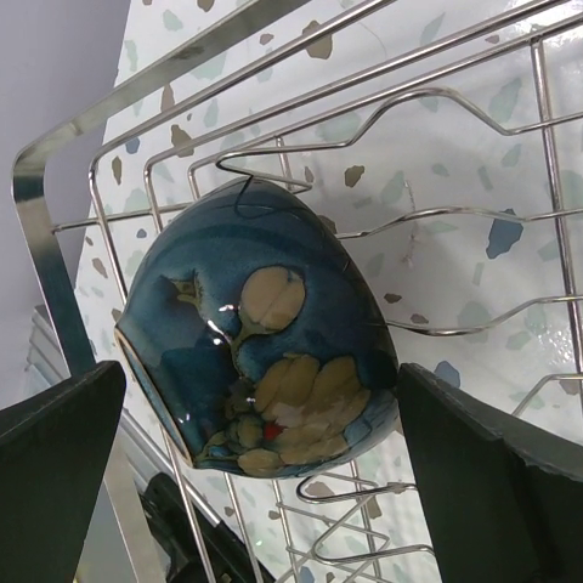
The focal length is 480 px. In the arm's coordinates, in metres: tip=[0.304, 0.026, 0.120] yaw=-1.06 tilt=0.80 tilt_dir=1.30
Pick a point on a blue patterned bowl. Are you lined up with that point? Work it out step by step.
Blue patterned bowl: pixel (253, 352)
Going straight down, the gripper lands at: (259, 373)
Error right in the image: about 0.002 m
Error up in the image: about 0.010 m
Image right, in the arm's axes = (cos(yaw), sin(yaw)) = (cos(-1.06), sin(-1.06)) = (0.489, -0.872)
Image up, in the arm's axes = (-sin(yaw), cos(yaw)) = (0.872, 0.489)
Move = error right * image right + error up * image up = 0.002 * (0.489, -0.872) + 0.010 * (0.872, 0.489) = (0.010, 0.003) m
Target = tip + move = (0.304, 0.026) + (0.010, 0.003) = (0.314, 0.029) m
Length of the move = sqrt(0.010^2 + 0.003^2) = 0.010 m
Lined up (within 0.02 m)? 0.010 < 0.02, so yes
